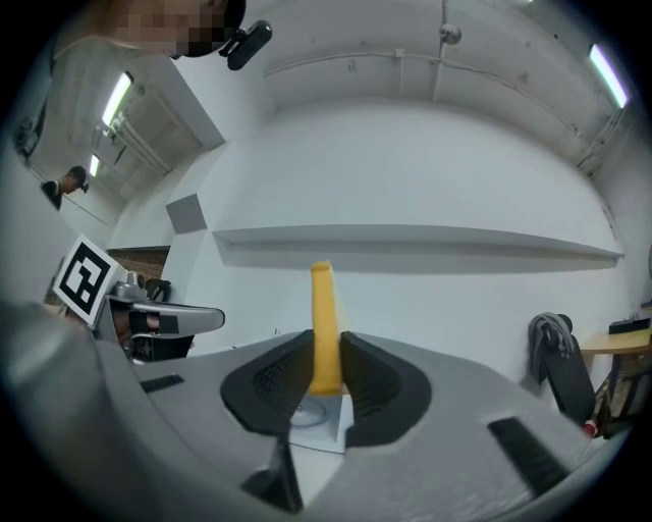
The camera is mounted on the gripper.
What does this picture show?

A fisheye view shows a gripper with black fingers holding a yellow object in a white room, with people and another device with a square marker off to the left.

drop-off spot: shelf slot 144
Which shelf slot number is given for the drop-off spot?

Slot 144

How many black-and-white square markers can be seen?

One black-and-white square marker can be seen.

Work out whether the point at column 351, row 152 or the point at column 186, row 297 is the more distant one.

The point at column 351, row 152 is further away.

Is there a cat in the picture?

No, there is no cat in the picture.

